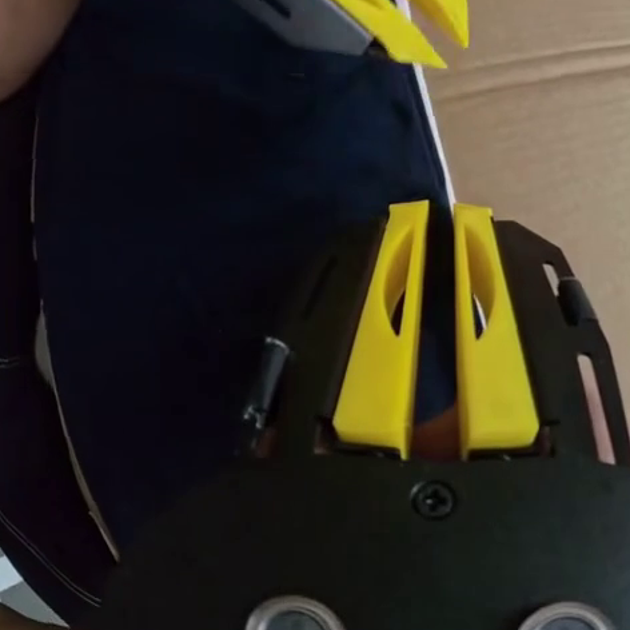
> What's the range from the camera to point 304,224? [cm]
27.8 cm.
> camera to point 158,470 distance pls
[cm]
34.2 cm.
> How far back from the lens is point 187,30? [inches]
11.9 in.
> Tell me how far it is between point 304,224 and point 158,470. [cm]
26.7 cm.
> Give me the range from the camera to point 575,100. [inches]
9.1 in.
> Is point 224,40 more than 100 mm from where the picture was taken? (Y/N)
Y.
